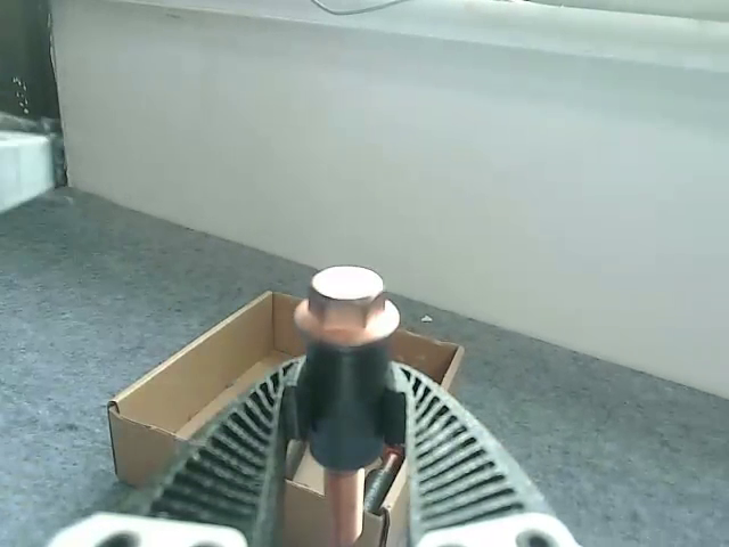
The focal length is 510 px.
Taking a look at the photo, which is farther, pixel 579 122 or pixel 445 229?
pixel 445 229

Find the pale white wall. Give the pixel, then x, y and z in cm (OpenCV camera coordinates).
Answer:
[478, 171], at (8.7, -8.8, 44.1)

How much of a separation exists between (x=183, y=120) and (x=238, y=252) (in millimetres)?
159

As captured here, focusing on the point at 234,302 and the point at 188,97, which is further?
the point at 188,97

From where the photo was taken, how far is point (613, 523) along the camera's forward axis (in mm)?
289

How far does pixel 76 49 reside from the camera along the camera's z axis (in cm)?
61.6

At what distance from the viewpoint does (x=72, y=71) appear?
0.63m

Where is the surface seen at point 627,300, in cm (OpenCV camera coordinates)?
(20.4, 2.2, 42.2)

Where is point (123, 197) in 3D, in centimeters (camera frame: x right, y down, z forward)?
(-32.9, -9.9, 66.9)

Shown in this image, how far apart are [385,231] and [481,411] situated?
207mm

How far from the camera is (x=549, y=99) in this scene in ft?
1.30

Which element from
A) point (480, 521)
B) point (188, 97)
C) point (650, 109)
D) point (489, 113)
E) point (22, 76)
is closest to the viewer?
point (480, 521)

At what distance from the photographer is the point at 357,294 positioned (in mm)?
106

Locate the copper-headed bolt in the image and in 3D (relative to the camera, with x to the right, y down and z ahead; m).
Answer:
(347, 299), at (-0.006, 0.005, 0.104)

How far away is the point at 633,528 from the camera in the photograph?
0.29m

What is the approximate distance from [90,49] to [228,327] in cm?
46.7

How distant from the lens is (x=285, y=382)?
112 mm

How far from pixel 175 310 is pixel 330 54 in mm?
268

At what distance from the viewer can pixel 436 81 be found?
0.43 m
